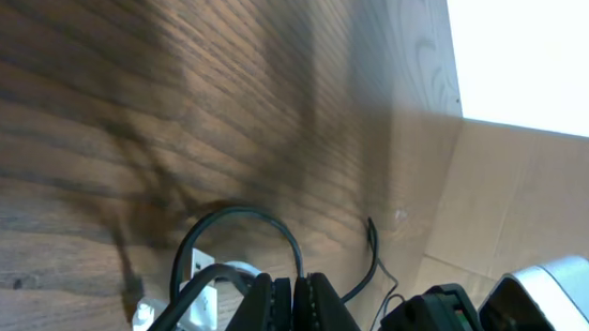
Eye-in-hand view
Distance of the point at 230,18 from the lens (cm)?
15.0 centimeters.
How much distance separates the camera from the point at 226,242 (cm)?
18.5 centimeters.
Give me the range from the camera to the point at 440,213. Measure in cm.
101.6 centimeters.
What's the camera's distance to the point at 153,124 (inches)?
5.1 inches.
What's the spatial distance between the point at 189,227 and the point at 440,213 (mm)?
987 millimeters.
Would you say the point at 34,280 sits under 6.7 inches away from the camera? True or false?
True.
